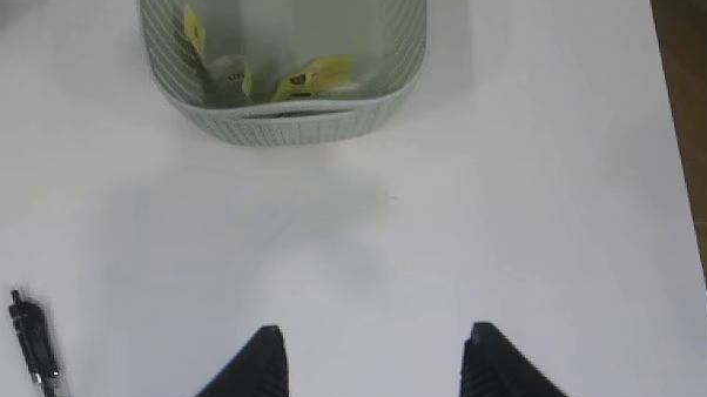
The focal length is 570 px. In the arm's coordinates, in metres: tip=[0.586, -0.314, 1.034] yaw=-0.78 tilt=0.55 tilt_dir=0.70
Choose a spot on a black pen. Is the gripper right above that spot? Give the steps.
Black pen: pixel (27, 315)
Going straight down, the gripper lands at: (343, 307)
Error right in the picture ≈ -0.186 m
Error up in the picture ≈ -0.003 m
Picture right, in the arm's axes = (cos(yaw), sin(yaw)) = (cos(-0.78), sin(-0.78)) = (0.711, -0.703)
Picture up, in the arm's axes = (-sin(yaw), cos(yaw)) = (0.703, 0.711)
Move = error right × picture right + error up × picture up = -0.186 × (0.711, -0.703) + (-0.003) × (0.703, 0.711) = (-0.134, 0.129) m
Target = tip + move = (0.586, -0.314) + (-0.134, 0.129) = (0.452, -0.185) m
Distance to move = √((-0.134)² + 0.129²) = 0.186 m
Lined up (within 0.02 m)? 0.186 ≥ 0.02, so no
